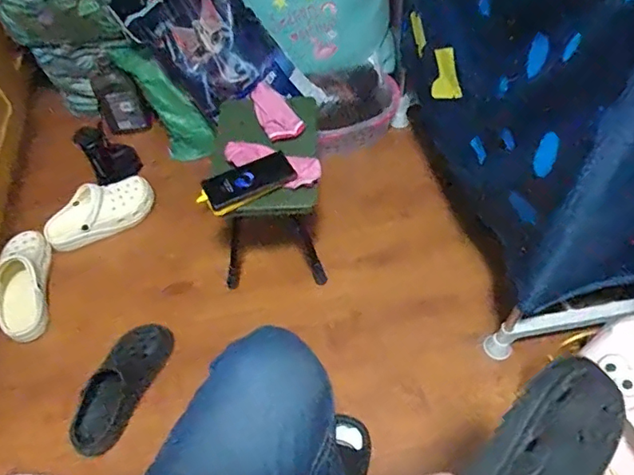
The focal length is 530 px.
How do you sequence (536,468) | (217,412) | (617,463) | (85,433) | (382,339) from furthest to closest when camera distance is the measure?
1. (382,339)
2. (85,433)
3. (617,463)
4. (217,412)
5. (536,468)

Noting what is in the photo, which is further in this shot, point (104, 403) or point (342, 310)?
point (342, 310)

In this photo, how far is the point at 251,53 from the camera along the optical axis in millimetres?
1091

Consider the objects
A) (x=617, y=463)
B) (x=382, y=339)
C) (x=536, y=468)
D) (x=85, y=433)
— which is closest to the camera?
(x=536, y=468)

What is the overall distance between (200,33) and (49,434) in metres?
0.821

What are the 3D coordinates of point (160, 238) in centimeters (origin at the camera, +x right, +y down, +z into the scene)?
(-35.6, 0.2, 119.6)

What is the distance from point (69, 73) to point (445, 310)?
1.007m

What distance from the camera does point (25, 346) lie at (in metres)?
1.060

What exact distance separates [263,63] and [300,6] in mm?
186

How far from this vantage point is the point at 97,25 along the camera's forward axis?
1101 millimetres

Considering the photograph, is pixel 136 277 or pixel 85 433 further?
pixel 136 277

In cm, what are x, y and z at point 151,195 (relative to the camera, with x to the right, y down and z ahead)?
(-37.0, -9.2, 117.7)

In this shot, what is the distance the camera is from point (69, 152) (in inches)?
53.61

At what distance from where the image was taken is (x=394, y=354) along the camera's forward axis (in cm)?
103.9

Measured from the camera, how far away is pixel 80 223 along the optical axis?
1.133 meters

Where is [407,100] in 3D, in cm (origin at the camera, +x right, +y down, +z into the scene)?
(21.6, -32.8, 128.0)

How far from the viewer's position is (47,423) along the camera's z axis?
0.983 meters

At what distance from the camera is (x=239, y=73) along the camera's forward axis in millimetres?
1087

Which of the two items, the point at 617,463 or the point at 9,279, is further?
the point at 9,279

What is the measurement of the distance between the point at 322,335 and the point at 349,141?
18.10 inches

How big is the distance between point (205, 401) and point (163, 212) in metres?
0.769

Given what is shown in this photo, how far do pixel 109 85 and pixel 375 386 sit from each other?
91.1 centimetres

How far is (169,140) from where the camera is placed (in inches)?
52.89
